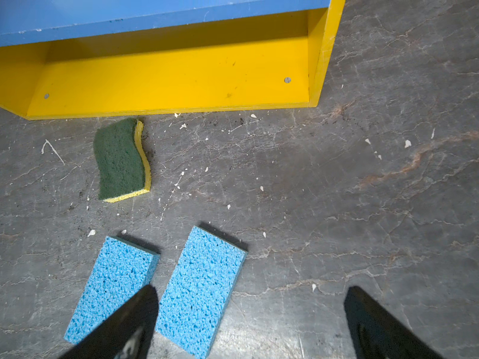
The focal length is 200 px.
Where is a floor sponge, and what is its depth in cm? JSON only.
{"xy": [118, 150], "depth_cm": 29.4}
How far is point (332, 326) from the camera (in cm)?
22.4
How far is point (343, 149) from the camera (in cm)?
27.0
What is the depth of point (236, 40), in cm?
32.3
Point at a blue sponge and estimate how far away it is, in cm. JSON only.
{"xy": [124, 268], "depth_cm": 25.7}
